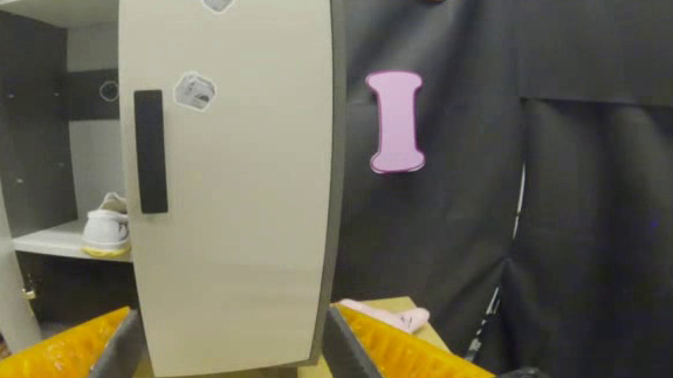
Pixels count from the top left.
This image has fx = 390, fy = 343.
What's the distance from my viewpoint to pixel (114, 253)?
The camera is 44.1 cm from pixel (114, 253).

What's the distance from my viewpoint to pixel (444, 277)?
The camera is 121.4 cm from pixel (444, 277).

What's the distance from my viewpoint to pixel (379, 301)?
The camera is 112.4 cm from pixel (379, 301).

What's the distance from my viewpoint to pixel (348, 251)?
The camera is 112.0 cm from pixel (348, 251).

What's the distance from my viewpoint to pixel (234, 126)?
The camera is 39.9 cm from pixel (234, 126).

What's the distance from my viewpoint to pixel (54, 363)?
The camera is 7.9 cm from pixel (54, 363).

